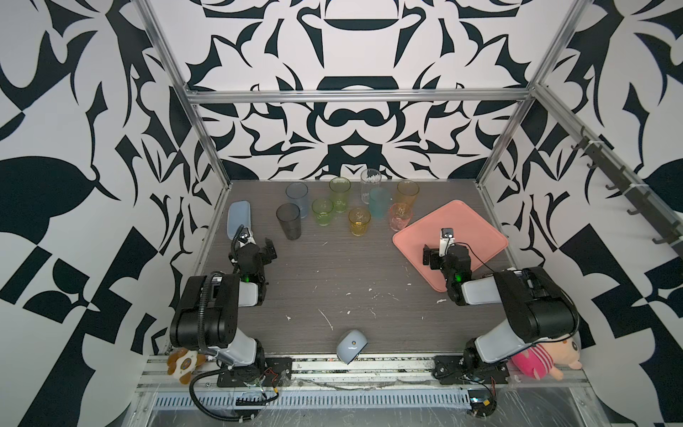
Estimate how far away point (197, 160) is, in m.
1.074
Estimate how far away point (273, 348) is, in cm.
81.7
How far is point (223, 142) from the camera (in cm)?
112.5
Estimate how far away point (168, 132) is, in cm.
88.6
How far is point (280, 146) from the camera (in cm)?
114.8
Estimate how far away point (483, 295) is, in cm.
62.5
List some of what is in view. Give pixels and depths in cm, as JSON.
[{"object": "tall green glass", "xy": [339, 186], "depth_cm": 103.9}, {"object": "clear tall glass", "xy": [370, 178], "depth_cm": 118.5}, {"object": "tall amber glass", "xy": [407, 190], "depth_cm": 102.3}, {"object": "teal dimpled tumbler", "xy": [380, 200], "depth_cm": 106.9}, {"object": "short green glass", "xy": [320, 205], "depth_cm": 102.8}, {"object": "grey computer mouse", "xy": [352, 342], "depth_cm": 71.4}]
